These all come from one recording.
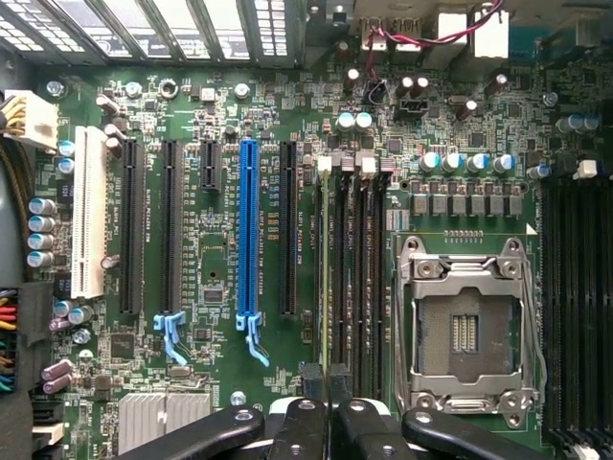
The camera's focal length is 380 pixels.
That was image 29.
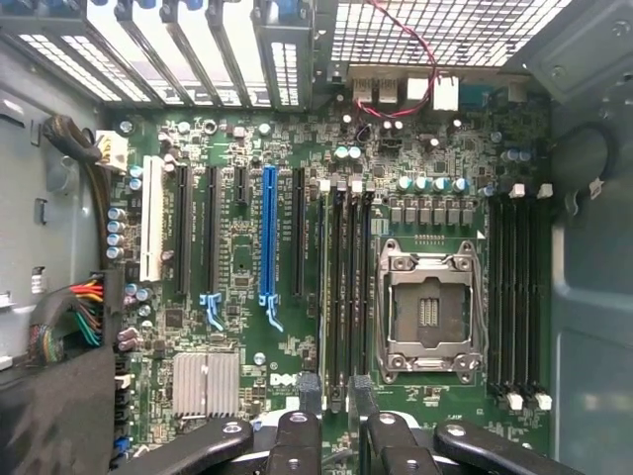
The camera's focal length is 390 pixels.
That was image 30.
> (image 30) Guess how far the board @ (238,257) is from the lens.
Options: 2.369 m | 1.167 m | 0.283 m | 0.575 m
0.283 m
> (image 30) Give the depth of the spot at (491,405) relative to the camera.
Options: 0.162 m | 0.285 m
0.285 m
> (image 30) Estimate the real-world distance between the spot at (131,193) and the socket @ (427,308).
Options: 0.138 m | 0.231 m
0.231 m
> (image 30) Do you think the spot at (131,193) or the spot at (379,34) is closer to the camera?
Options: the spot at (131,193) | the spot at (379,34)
the spot at (379,34)
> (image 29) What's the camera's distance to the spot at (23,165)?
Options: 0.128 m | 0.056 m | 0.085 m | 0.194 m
0.194 m
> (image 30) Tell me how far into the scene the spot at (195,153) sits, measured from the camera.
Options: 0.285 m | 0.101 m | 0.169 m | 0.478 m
0.285 m
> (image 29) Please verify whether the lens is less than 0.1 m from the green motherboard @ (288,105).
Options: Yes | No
No
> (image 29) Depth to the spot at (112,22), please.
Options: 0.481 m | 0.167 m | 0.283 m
0.167 m
